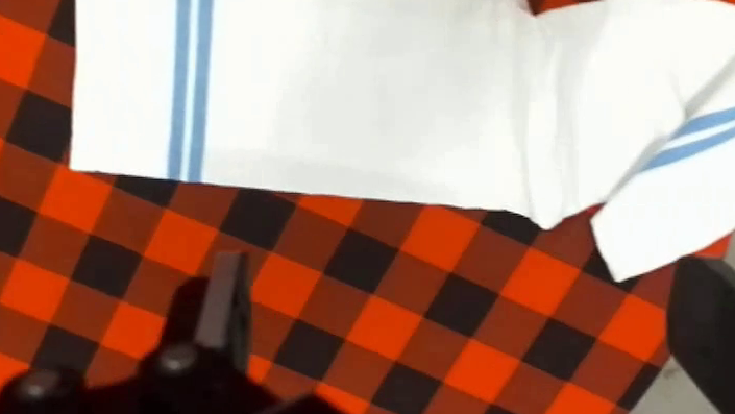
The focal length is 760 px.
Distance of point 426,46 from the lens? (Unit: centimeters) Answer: 50.2 cm
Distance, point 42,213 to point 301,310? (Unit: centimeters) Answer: 19.9 cm
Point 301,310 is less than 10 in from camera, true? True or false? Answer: False
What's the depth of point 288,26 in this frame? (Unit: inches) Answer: 19.4 in
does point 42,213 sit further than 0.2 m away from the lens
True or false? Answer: True
